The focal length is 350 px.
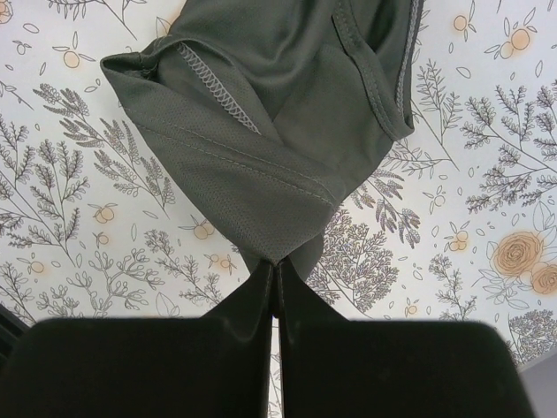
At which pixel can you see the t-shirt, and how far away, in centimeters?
(261, 113), 19.4 centimeters

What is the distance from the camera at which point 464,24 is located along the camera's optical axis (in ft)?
0.709

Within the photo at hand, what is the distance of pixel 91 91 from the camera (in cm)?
21.5

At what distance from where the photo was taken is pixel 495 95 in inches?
9.12

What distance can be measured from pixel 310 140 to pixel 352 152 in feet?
0.099

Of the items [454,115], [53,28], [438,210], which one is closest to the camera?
[53,28]

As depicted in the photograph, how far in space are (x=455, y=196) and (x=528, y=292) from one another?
0.116m

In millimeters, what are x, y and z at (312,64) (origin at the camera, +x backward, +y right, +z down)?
(-217, 21, -90)

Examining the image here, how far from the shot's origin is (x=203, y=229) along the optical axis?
250mm

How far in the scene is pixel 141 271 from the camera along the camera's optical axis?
0.258m

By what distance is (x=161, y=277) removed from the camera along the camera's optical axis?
26.0 centimetres

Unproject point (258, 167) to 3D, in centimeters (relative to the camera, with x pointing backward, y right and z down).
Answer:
(-16.5, -0.9, -2.0)

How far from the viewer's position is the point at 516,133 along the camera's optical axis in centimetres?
24.1

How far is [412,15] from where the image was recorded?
20.8 centimetres

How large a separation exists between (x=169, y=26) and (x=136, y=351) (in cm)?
22.0

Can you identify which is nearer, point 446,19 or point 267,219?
point 267,219

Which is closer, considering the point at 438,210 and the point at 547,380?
the point at 438,210

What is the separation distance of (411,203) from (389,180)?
2.5 cm
